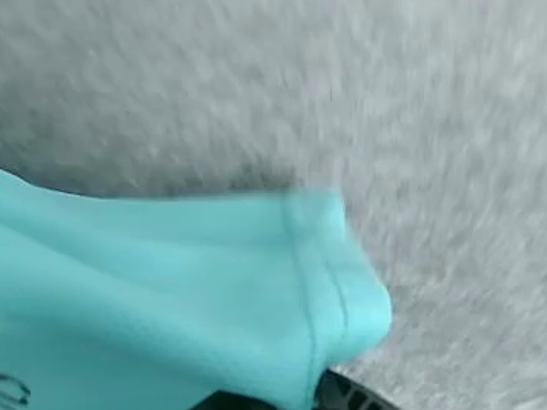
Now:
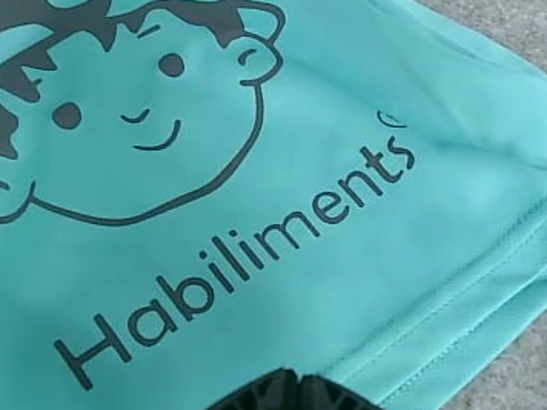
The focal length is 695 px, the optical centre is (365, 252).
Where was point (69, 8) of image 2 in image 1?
out of view
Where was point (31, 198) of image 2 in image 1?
out of view
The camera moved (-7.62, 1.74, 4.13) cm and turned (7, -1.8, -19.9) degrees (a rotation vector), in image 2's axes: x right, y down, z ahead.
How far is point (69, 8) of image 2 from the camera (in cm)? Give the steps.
Same point in image 1: out of view, so can't triangulate
Estimated depth ≈ 23.6 cm
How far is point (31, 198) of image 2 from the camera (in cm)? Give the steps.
Same point in image 1: out of view, so can't triangulate
Estimated depth ≈ 20.8 cm
